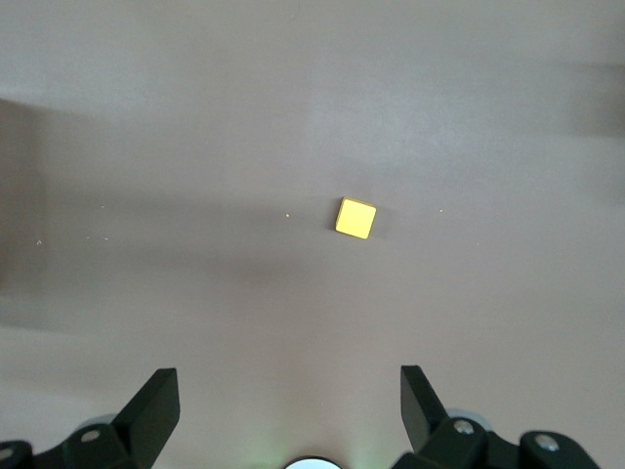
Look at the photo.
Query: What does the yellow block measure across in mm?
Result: 51 millimeters.
